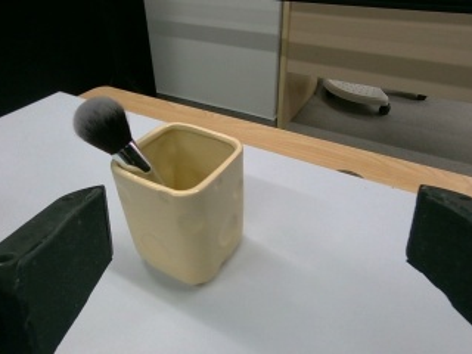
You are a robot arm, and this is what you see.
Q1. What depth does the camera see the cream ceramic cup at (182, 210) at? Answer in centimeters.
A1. It's 21.1 centimeters away.

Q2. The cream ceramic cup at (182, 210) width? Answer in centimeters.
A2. About 9.4 centimeters.

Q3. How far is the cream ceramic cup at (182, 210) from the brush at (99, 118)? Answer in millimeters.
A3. I get 79 millimeters.

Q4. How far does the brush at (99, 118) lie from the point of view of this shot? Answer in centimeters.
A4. Maybe 20.6 centimeters.

